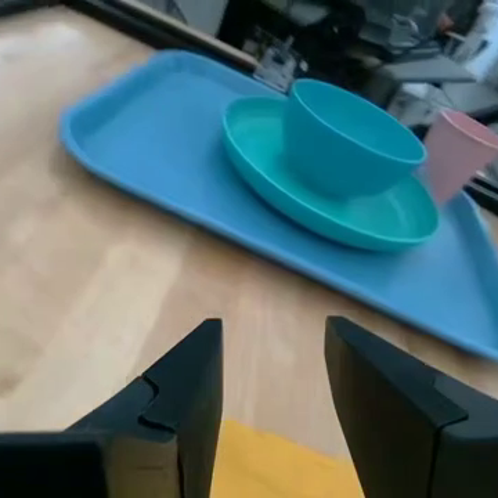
**Question:** If I want the fingers aimed exactly at the tray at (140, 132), how do I shift them without going forward (cm)?
**Answer:** 9.8 cm to the left, then 1.9 cm up

**Question:** How far is the fingertip position from the blue-green bowl at (383, 222) (cm)?
**Answer:** 39.9 cm

**Question:** What is the forward (approach-axis) distance from the jaw tips to the tray (cm)?
**Answer:** 35.6 cm

